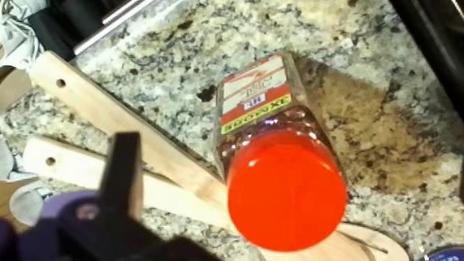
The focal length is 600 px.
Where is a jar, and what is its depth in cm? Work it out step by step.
Location: (276, 158)
Endpoints: (225, 177), (326, 135)
Span in the image = √((326 - 225)² + (177 - 135)²) = 109 px
Physical span ≈ 5.4 cm
Distance from the camera = focal length · physical span / span in the image = 600 · 5.4 / 109 = 29.7 cm
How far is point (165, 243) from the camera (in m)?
0.097
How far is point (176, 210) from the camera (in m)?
0.436
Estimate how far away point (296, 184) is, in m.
0.273
